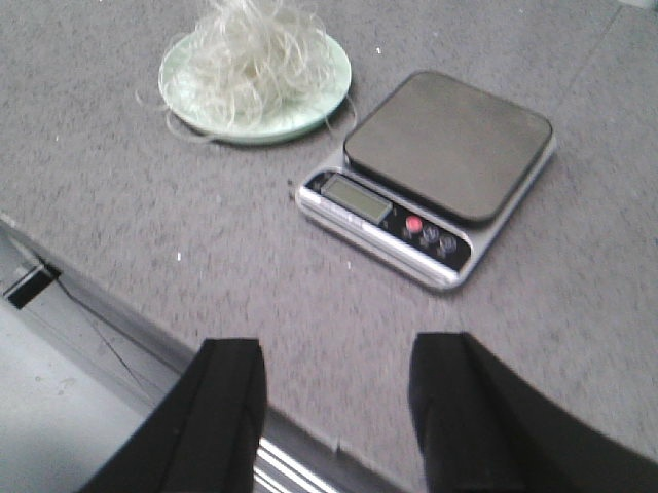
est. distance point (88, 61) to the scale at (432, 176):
37.6 cm
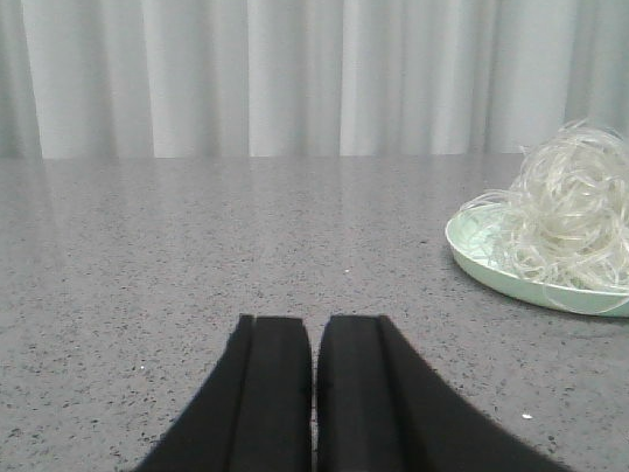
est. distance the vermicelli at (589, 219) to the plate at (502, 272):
6.4 cm
